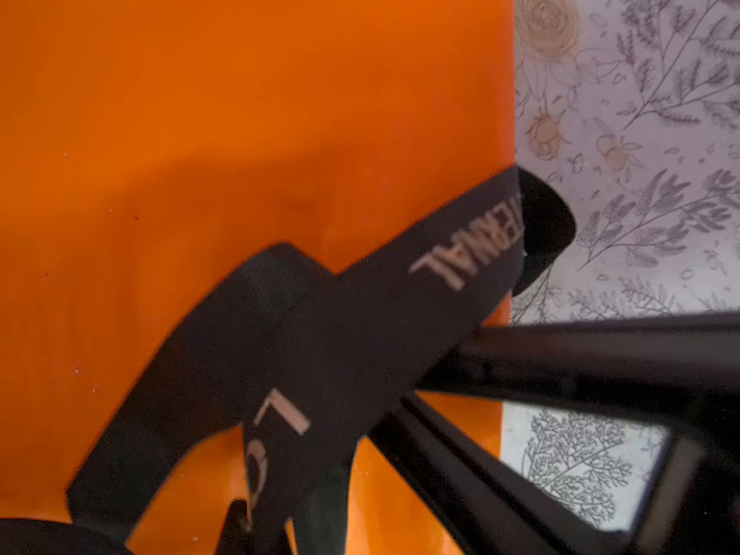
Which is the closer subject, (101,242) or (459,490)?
(459,490)

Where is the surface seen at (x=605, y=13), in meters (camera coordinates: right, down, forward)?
(0.111, -0.122, 0.258)

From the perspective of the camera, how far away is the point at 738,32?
0.955 feet

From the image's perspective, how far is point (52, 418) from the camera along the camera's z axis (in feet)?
0.41

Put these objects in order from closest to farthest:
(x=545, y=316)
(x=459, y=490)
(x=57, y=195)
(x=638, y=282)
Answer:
(x=459, y=490) < (x=57, y=195) < (x=545, y=316) < (x=638, y=282)

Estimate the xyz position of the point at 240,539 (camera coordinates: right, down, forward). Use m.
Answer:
(-0.023, 0.043, 0.078)

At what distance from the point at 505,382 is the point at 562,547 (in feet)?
0.11

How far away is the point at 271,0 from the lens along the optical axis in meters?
0.14

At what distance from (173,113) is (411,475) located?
0.11m

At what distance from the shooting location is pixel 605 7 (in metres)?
0.26

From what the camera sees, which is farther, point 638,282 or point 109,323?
point 638,282

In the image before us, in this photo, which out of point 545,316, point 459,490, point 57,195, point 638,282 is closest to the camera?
point 459,490

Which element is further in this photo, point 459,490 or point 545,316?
point 545,316

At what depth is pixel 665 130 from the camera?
0.27 meters

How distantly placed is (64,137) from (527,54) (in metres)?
0.21

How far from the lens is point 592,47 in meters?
0.25

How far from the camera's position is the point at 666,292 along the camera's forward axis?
25.6 cm

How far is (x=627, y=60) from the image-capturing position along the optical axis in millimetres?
260

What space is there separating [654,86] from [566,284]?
0.11 metres

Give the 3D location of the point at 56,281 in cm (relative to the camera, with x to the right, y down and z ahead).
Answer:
(-9.8, 0.2, 12.4)

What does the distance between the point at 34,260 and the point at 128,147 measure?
4.4 cm

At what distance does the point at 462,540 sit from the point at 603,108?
0.715 ft

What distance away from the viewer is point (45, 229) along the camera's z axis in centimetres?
12.1
